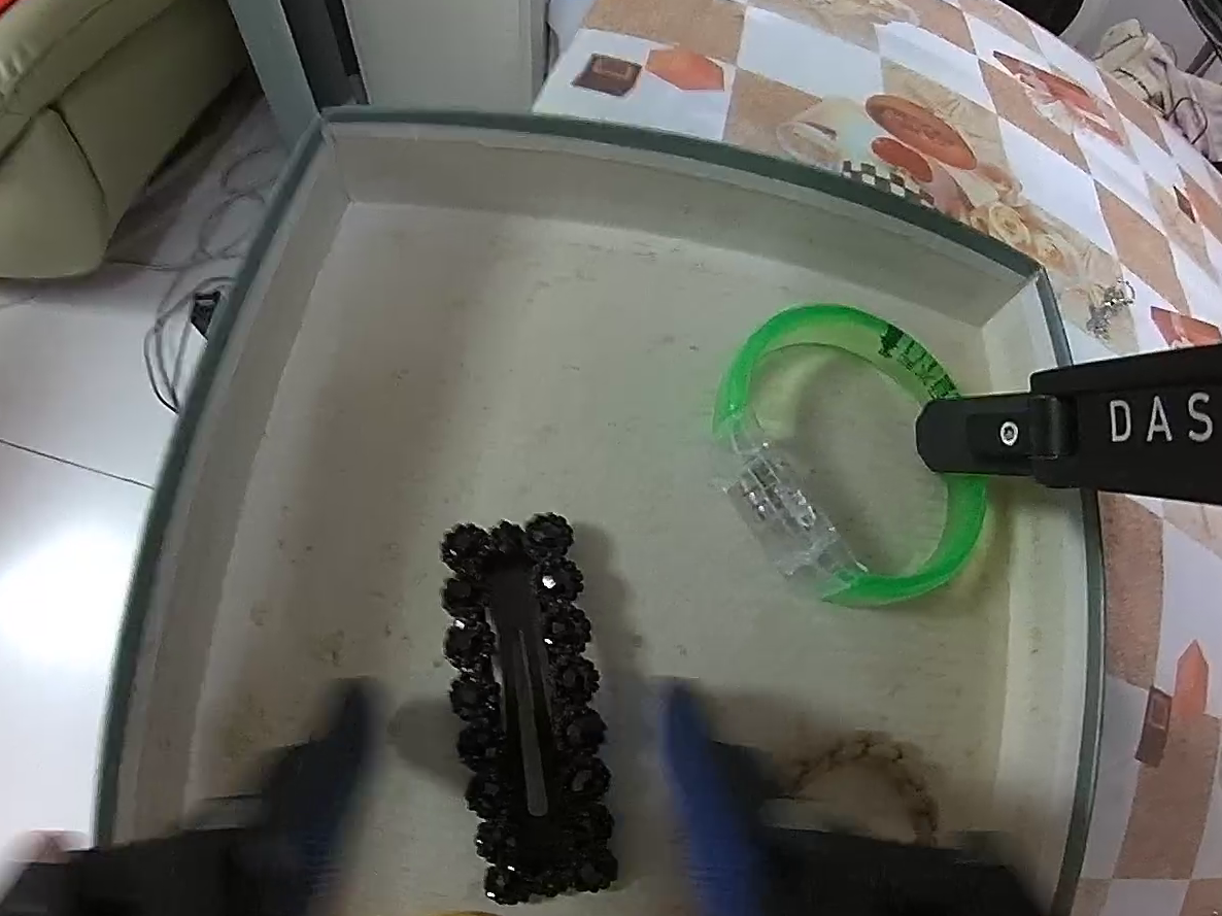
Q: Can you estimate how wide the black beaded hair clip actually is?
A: Probably around 26 millimeters.
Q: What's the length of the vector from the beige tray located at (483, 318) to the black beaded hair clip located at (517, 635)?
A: Somewhere around 80 millimeters.
